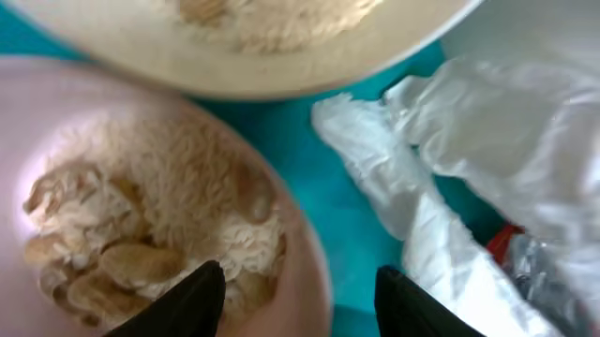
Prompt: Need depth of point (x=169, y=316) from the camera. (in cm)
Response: 6.1

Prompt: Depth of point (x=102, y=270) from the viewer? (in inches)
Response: 3.9

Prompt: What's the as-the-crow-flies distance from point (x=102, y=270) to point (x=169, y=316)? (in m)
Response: 0.054

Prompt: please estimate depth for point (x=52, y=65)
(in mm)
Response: 91

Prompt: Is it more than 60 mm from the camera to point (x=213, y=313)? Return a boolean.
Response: true

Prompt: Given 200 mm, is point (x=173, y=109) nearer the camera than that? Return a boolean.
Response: true

